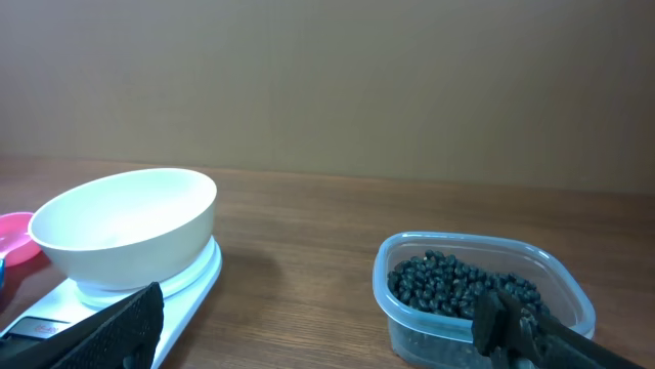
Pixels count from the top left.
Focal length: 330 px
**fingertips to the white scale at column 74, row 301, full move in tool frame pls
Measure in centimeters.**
Left by 24.2 cm, down by 16.4 cm and forward by 16.7 cm

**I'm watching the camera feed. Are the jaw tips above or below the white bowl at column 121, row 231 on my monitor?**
Below

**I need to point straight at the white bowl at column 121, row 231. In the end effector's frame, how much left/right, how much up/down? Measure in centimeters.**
Left by 24.0 cm and down by 14.0 cm

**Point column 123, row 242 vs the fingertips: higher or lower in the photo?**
Higher

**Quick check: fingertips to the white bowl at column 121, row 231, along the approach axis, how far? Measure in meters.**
Around 0.255 m

